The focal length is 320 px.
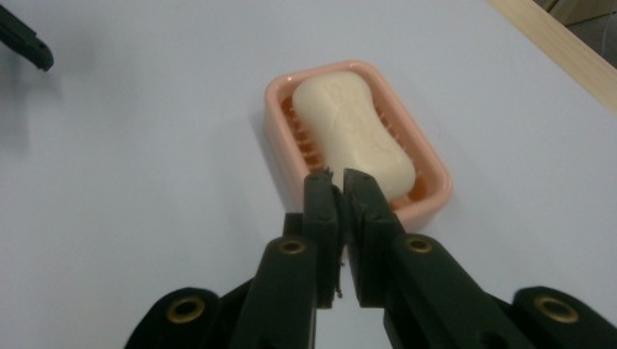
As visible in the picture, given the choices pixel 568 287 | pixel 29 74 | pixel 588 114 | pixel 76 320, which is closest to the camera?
pixel 76 320

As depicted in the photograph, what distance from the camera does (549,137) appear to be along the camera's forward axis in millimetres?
258

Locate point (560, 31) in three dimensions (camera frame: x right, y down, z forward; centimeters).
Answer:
(32.3, -18.3, 40.1)

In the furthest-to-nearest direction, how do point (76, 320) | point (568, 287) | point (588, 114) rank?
point (588, 114) → point (568, 287) → point (76, 320)

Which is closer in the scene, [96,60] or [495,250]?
[495,250]

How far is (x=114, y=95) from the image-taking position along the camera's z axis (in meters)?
0.234

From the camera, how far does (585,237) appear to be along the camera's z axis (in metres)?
0.216

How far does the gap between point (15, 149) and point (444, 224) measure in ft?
0.944

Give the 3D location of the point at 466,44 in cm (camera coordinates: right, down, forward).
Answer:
(15.3, -12.6, 30.5)

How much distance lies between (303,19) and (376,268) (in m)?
0.276

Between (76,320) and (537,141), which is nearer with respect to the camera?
(76,320)

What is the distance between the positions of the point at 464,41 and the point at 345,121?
203mm

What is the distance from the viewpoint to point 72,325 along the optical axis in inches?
6.44

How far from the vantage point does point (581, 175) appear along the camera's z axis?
242 millimetres

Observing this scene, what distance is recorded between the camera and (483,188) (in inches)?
8.94

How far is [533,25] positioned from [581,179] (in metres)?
0.259

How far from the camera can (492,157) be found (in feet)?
0.793

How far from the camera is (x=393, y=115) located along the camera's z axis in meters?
0.209

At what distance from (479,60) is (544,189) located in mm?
135

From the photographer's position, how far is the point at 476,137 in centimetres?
25.0

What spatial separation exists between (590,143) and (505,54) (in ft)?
0.357

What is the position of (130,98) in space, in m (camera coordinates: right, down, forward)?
(-0.133, -0.057, 0.235)

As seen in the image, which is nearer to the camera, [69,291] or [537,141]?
[69,291]
